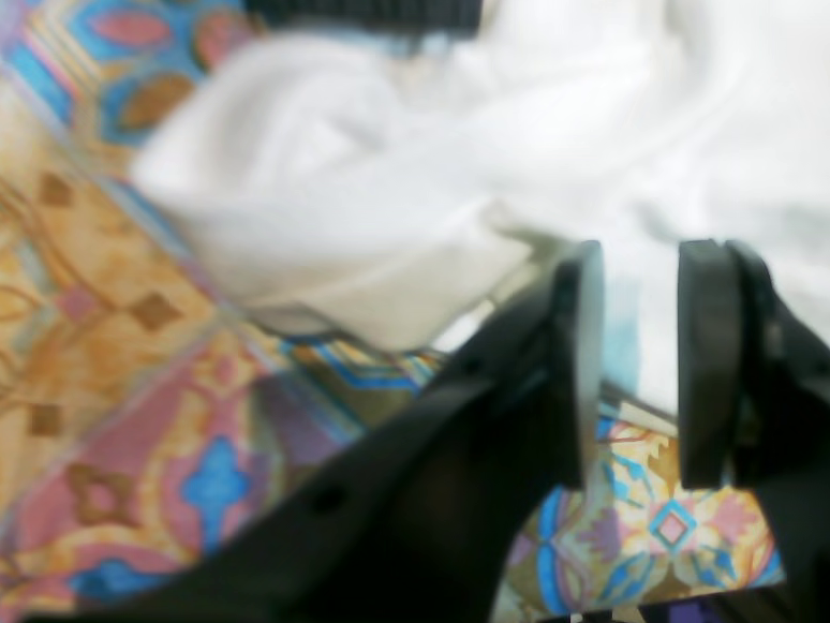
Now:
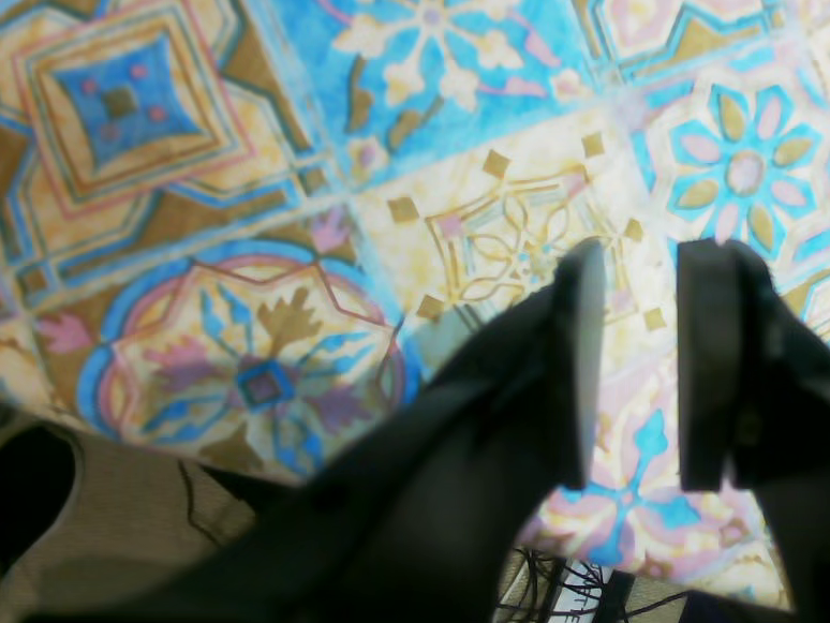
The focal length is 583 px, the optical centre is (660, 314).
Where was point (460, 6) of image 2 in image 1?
out of view
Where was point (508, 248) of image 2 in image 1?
out of view
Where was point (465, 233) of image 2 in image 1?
out of view
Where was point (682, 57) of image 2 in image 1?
out of view
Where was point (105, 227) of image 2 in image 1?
out of view
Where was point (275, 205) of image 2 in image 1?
out of view
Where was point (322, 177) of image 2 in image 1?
out of view
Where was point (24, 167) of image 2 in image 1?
out of view
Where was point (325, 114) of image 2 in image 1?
out of view
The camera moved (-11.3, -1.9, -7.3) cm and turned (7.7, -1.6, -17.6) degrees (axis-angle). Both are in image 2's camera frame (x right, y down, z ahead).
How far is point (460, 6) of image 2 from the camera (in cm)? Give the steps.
In image 1: out of view, so can't triangulate
Depth by eye ≈ 19.6 cm
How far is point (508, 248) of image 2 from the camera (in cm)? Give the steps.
In image 1: out of view, so can't triangulate
Depth by eye ≈ 20.1 cm
